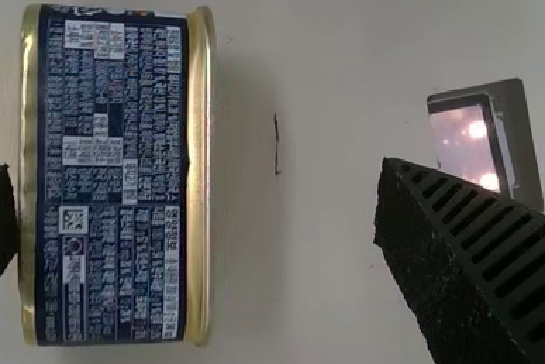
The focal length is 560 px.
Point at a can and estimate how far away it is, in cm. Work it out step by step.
Location: (118, 82)
Endpoints: (112, 341), (118, 10)
Apparent size = √((118 - 112)² + (341 - 10)²) = 331 px
True size ≈ 8.9 cm
Distance from the camera = focal length · true size / apparent size = 560 · 8.9 / 331 = 15.1 cm
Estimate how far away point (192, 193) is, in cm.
14.9
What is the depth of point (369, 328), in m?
0.23
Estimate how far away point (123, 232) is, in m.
0.14
